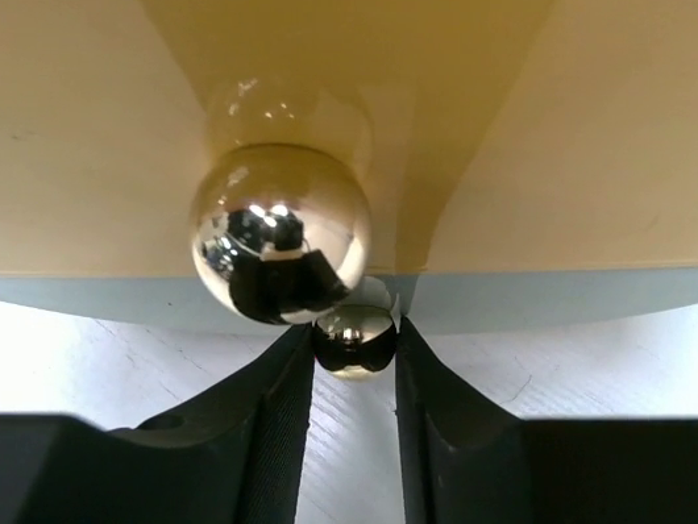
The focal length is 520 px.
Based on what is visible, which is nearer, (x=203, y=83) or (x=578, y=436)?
(x=578, y=436)

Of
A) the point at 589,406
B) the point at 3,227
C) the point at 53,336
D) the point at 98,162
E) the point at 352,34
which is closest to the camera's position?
the point at 352,34

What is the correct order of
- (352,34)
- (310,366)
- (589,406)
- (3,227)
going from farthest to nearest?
1. (589,406)
2. (310,366)
3. (3,227)
4. (352,34)

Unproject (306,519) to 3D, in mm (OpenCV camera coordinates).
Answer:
(-15, 90, 178)

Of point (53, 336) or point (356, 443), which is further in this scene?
point (53, 336)

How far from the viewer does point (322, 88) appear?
0.07m

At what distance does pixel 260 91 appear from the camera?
73 mm

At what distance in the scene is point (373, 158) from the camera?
8.5 cm

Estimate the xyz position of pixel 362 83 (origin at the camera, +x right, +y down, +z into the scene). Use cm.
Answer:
(0.2, -2.5, 7.2)

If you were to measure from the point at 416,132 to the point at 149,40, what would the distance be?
39 millimetres

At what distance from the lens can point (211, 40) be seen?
0.220 ft

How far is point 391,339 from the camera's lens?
0.13m

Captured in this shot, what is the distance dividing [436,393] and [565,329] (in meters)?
0.12

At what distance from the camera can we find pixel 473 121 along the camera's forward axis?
79 millimetres

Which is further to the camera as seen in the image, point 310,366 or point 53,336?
point 53,336

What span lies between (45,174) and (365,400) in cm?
13.0

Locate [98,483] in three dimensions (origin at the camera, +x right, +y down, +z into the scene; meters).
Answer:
(-0.020, 0.018, 0.042)

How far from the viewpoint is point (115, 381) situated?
8.04 inches

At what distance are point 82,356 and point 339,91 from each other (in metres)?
0.18

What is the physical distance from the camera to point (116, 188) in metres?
0.10

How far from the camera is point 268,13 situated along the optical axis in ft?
0.21

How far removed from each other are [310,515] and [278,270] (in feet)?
0.45

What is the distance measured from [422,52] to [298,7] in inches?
0.67
